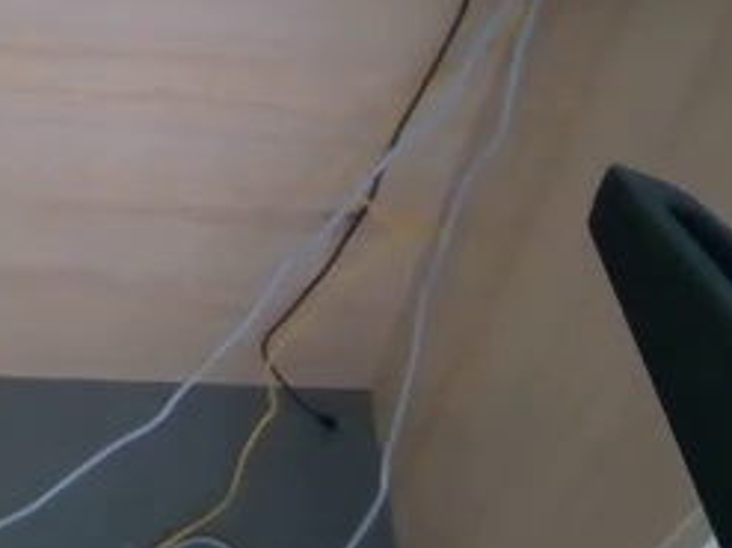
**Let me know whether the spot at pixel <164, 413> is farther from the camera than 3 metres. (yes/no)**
no

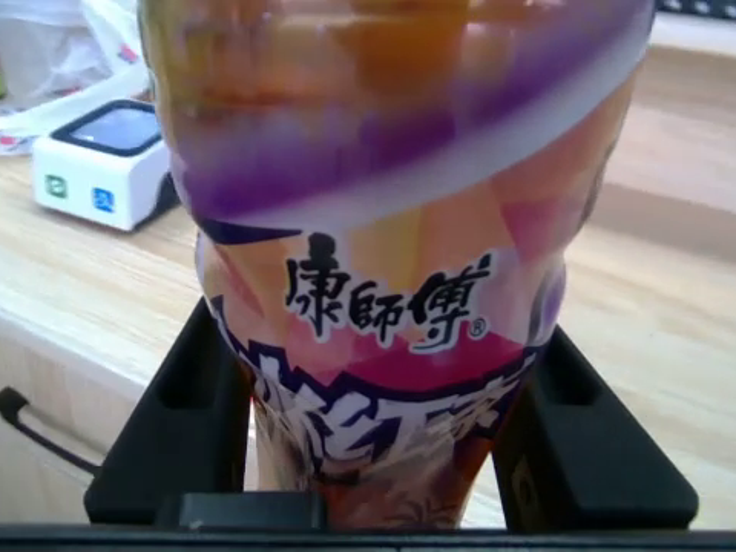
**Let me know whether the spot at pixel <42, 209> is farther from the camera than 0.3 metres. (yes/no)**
yes

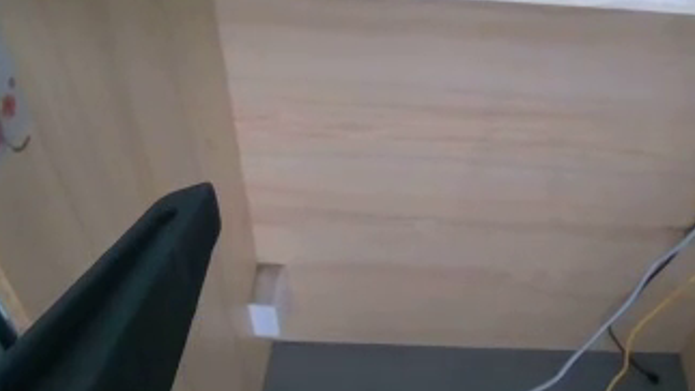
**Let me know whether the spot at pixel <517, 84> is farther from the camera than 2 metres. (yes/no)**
no

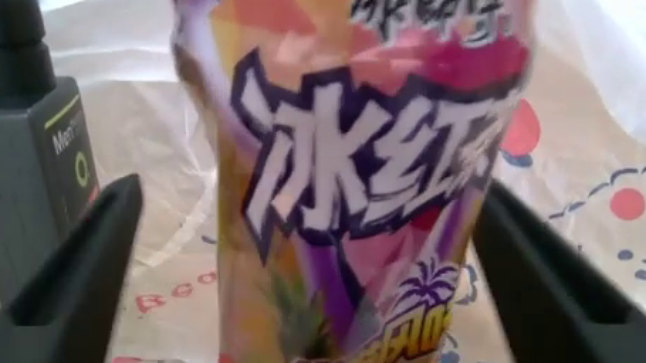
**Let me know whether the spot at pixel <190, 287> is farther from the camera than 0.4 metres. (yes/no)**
no

